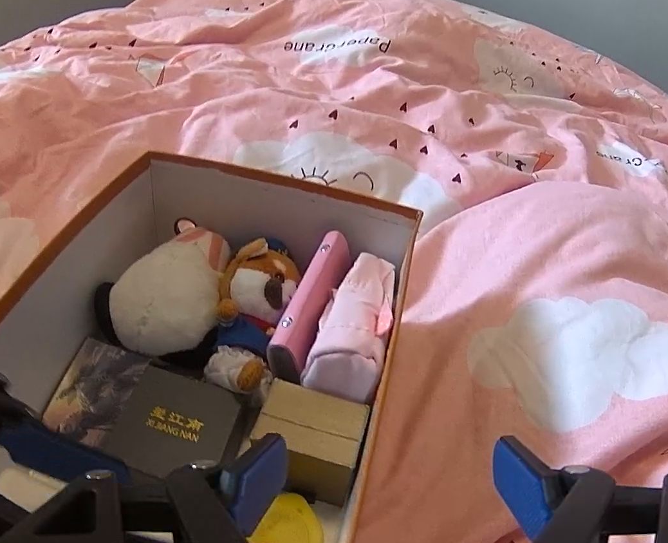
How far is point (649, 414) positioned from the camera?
0.742 feet

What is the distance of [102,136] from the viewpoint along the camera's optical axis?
467 millimetres

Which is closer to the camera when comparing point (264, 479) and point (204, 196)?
point (264, 479)

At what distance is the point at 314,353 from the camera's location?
26.9 cm

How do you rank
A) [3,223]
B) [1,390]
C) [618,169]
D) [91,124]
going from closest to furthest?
1. [1,390]
2. [3,223]
3. [91,124]
4. [618,169]

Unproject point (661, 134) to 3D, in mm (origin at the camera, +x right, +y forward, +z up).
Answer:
(672, 819, 314)

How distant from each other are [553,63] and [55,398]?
98.7 cm

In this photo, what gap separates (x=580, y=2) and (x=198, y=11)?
1.50 metres

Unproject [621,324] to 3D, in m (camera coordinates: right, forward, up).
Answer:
(0.198, 0.290, -0.033)

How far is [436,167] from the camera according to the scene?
1.710ft

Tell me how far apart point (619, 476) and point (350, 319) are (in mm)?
184

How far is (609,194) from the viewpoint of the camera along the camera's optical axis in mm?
432

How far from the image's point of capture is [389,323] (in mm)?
270

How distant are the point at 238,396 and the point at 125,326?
9.3 cm

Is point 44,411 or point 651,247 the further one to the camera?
point 651,247

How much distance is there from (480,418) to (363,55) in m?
0.58

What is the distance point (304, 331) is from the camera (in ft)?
0.97

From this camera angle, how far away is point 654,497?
0.225 feet

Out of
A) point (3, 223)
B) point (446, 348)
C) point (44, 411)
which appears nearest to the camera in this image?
point (44, 411)

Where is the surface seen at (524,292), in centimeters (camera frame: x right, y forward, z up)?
(14.4, 34.9, -1.4)

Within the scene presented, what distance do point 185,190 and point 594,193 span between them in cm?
37.8

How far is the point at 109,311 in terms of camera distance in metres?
0.32

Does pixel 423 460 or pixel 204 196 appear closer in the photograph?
pixel 423 460
